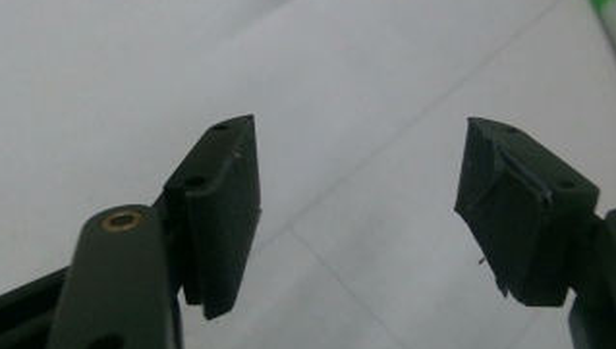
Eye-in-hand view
Judging by depth only, is the point at x=402, y=112 nearer to the viewer than the point at x=321, y=259? Return a boolean.
False

Say the depth of the point at x=354, y=76.
I'd say 8 inches.

Give the depth of the point at x=238, y=70 relative to the camera.
About 8 inches from the camera.

Check whether the distance from the camera to the point at x=294, y=78 exceeds 3.7 inches. Return a boolean.
True

How far does the camera sit from the point at x=234, y=99?
Maybe 8 inches.

distance from camera to the point at x=197, y=41?
It's 9 inches away.

